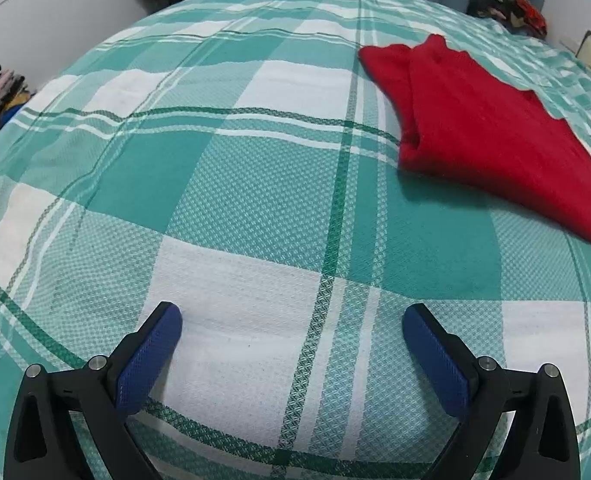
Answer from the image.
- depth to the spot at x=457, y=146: 12.8 cm
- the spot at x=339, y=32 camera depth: 25.7 cm
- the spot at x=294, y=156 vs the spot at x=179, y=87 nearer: The spot at x=294, y=156
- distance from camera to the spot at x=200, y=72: 19.7 cm
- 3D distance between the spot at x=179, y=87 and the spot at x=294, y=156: 13.9 cm
